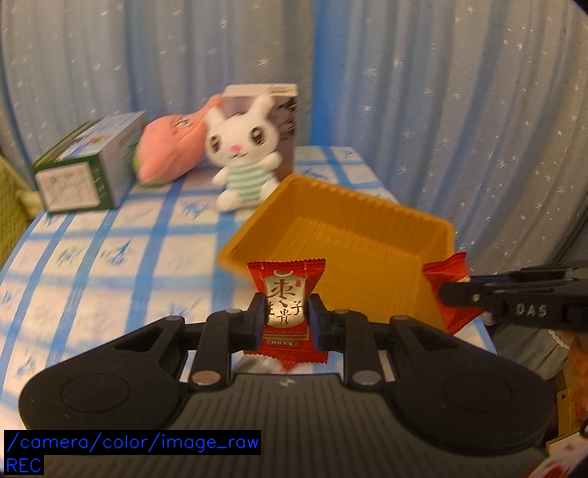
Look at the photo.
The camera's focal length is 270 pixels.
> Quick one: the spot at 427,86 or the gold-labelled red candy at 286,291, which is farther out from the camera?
the spot at 427,86
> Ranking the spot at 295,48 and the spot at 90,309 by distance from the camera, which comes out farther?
the spot at 295,48
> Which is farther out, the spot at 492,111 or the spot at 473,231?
the spot at 473,231
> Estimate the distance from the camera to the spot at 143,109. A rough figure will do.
~28 in
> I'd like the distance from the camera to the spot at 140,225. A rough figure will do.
~17 in
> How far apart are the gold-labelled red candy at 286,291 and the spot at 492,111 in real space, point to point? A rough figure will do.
~33 in
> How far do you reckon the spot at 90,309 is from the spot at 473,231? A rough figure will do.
~44 in
